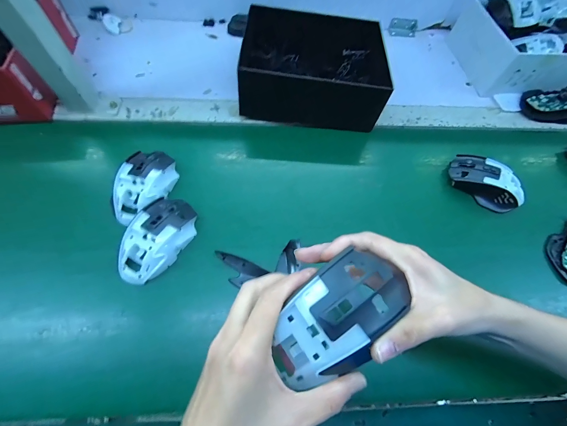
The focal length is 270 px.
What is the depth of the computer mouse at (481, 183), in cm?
41.0
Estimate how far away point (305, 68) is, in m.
0.428
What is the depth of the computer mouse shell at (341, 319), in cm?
19.1
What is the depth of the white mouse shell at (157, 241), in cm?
33.5
